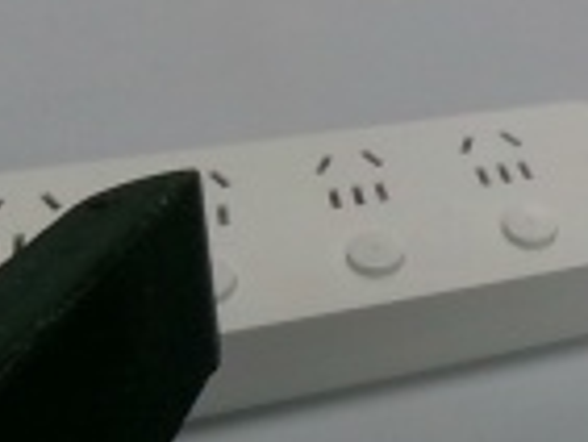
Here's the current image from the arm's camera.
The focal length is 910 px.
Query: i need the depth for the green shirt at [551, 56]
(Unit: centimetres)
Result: not in view
